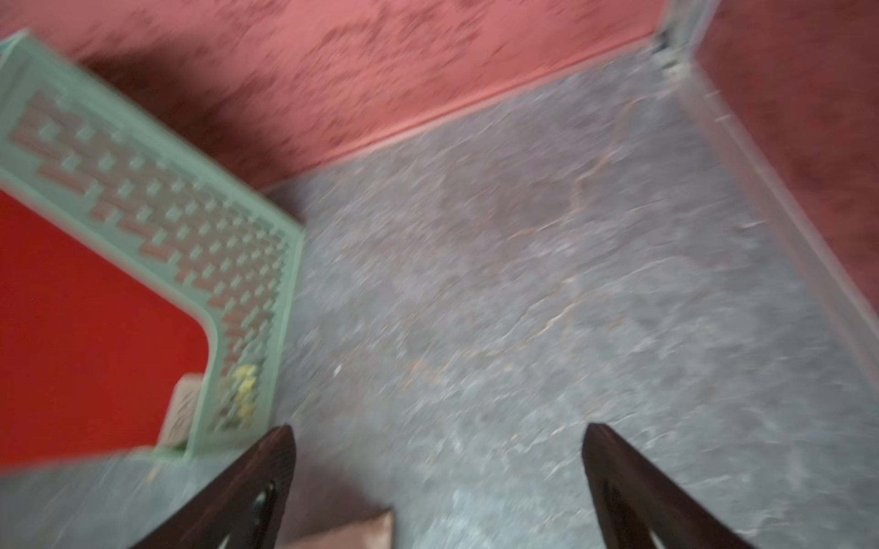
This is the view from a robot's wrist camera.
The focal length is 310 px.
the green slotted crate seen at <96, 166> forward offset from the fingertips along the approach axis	17 cm
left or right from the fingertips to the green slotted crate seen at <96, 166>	left
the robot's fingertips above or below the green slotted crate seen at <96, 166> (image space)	below
